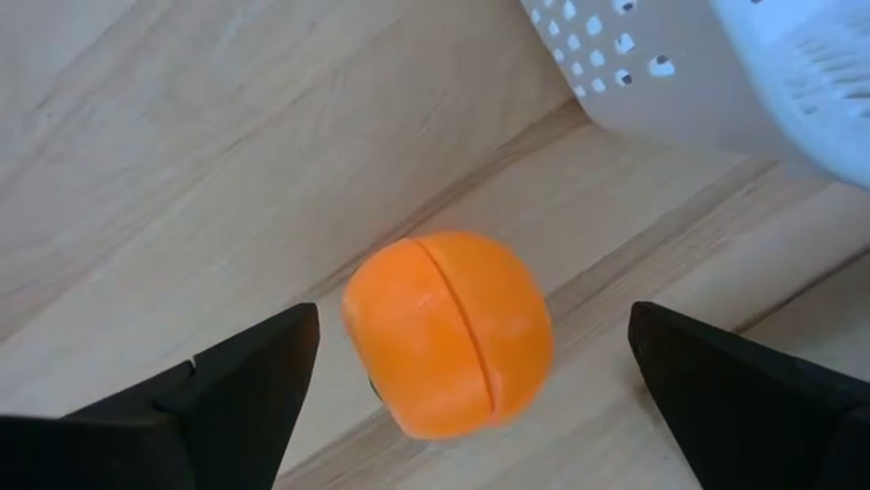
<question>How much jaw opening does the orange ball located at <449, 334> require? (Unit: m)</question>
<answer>0.045</answer>
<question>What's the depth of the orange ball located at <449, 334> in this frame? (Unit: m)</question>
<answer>0.097</answer>
